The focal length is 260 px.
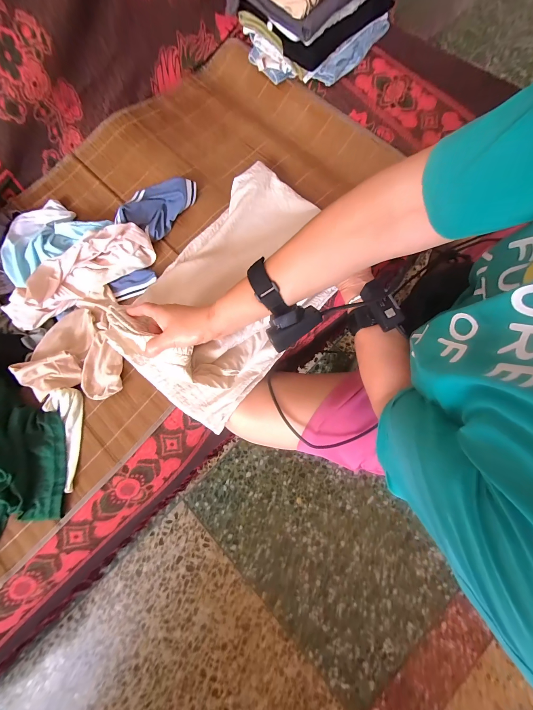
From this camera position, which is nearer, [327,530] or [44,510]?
[44,510]

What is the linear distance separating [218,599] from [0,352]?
0.83 m

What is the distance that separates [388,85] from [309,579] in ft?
4.07

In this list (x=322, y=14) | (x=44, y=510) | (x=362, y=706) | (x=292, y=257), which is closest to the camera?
(x=292, y=257)

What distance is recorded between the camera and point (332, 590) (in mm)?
747

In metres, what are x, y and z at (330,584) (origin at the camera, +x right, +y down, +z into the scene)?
(0.179, 0.647, 0.754)

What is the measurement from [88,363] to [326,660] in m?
0.96

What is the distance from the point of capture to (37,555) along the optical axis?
0.40 meters

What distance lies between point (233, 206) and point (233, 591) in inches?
38.96

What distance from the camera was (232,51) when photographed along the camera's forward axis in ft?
2.00

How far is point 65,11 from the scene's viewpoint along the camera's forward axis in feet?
1.39

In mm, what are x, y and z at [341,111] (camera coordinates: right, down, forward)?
(162, -534, 550)

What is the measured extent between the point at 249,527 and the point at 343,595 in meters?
0.31

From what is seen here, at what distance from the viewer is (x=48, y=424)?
0.43 meters

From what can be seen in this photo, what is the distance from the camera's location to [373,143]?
1.764 ft

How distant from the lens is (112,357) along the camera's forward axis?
0.46 metres

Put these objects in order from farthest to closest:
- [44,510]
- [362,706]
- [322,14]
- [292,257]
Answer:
1. [362,706]
2. [322,14]
3. [44,510]
4. [292,257]

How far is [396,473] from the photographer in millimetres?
292

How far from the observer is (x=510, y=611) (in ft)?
0.45

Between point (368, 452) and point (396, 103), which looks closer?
point (368, 452)

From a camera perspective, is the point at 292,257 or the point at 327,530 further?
the point at 327,530

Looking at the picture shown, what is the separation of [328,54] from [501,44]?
1.42 metres

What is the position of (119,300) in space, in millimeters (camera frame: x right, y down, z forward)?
(-284, -107, 486)
